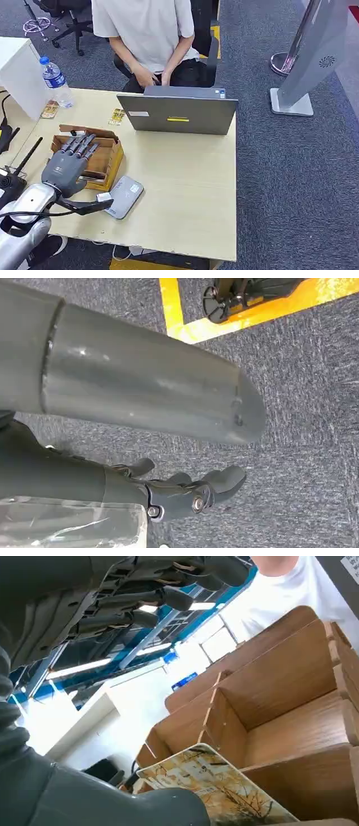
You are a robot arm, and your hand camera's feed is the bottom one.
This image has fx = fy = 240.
> What's the camera depth reading for the surface at (324, 681)?
179 millimetres.
> If I drew a straight line from the surface at (314, 657) to the surface at (295, 688), how long would it be?
28 millimetres.
> Which one is more distant from the lens: the surface at (232, 696) or the surface at (191, 688)?
The surface at (191, 688).
